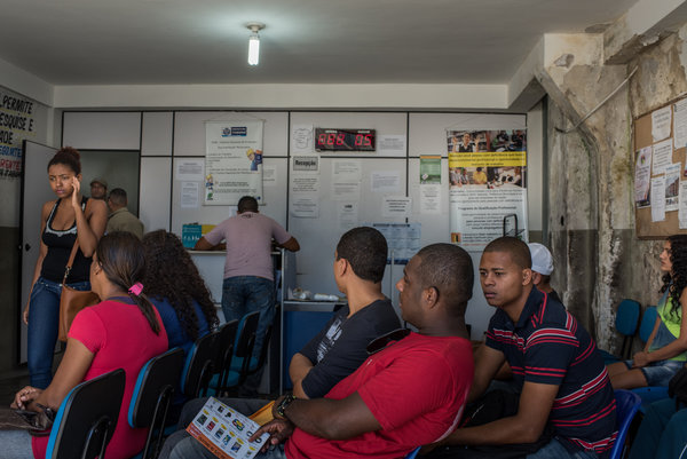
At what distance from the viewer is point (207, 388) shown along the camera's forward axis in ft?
9.33

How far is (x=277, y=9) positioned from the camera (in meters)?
4.15

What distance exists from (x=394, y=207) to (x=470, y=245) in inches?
36.7

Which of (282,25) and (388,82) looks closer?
(282,25)

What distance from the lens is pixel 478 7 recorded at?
4020 millimetres

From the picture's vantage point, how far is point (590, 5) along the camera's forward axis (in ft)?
13.0

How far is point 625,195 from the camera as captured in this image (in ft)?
14.2

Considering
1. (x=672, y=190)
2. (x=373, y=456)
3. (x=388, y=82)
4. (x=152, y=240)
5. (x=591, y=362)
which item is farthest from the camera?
(x=388, y=82)

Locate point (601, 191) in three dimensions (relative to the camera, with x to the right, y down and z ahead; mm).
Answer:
(2041, -299, 4520)

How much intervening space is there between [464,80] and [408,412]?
200 inches

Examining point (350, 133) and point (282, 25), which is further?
point (350, 133)

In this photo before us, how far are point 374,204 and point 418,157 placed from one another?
0.72 metres

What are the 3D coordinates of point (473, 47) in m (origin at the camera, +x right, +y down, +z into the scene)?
(1.11, -1.56, 4.89)

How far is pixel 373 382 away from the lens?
4.81ft

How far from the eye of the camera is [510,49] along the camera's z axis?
4949 mm

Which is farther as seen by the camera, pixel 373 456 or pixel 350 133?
pixel 350 133

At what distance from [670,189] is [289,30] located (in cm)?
300

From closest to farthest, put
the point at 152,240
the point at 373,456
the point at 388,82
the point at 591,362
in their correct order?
the point at 373,456 < the point at 591,362 < the point at 152,240 < the point at 388,82

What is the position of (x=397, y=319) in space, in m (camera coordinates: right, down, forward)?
(0.19, 0.32, 2.03)

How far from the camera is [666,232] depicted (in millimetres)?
3684

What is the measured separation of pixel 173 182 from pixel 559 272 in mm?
4209

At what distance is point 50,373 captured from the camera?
2.91m

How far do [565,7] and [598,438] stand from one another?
10.6 feet
